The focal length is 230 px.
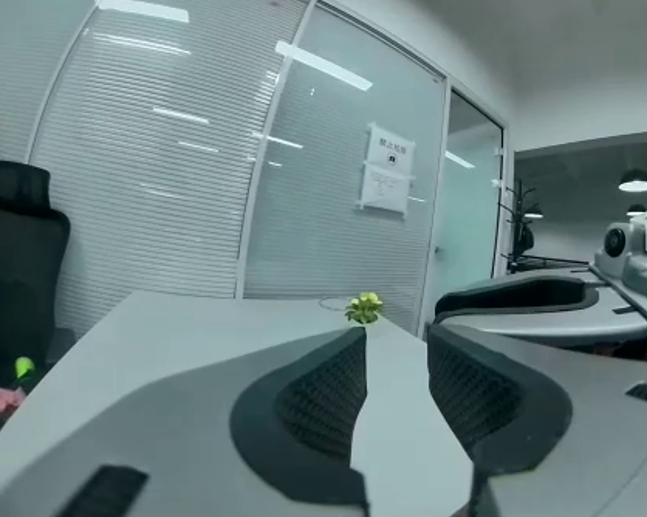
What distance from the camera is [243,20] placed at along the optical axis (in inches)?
31.47

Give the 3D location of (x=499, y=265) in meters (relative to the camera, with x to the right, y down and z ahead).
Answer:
(1.536, 0.120, 1.711)

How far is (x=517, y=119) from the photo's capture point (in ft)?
4.934

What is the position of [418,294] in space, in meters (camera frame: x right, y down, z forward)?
(0.592, 0.249, 1.417)

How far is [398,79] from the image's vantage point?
110.7cm

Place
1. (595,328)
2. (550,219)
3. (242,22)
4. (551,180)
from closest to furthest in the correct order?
(595,328), (242,22), (551,180), (550,219)

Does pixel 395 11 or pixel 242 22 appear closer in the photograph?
pixel 242 22

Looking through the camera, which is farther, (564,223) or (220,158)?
(564,223)

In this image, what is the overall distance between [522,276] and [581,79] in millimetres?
2705

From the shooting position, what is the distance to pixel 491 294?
11.7 centimetres

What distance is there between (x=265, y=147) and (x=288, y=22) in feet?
2.304

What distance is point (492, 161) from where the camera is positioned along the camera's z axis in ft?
5.144

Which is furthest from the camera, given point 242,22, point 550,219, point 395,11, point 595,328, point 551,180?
point 550,219

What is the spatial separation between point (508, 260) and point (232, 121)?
2296mm

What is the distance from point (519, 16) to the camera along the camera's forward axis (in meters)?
1.037

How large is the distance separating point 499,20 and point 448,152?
6.356 feet

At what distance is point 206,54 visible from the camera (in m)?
0.799

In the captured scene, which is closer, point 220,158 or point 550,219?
point 220,158

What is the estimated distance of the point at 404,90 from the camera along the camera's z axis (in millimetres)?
1131

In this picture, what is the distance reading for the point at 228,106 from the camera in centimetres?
89.2

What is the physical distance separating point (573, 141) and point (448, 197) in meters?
1.335

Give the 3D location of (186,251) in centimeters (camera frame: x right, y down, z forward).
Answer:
(-56.4, -1.3, 95.9)

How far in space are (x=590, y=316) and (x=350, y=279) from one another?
118.0 centimetres
